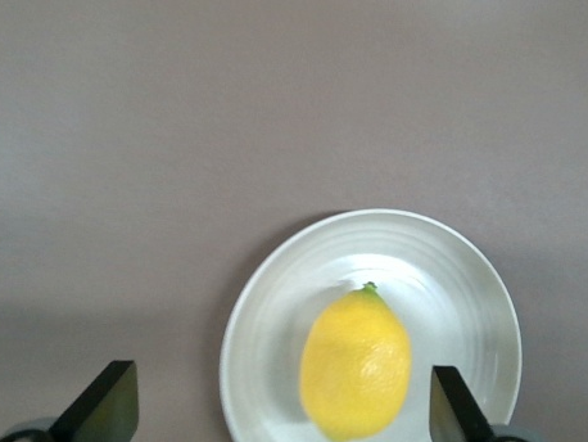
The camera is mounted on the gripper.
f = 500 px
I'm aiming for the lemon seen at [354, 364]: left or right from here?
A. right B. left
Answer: A.
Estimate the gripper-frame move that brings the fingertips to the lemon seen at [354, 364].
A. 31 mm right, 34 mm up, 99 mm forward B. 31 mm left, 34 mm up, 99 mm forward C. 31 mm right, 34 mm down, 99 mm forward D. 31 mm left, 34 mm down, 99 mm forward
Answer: C.
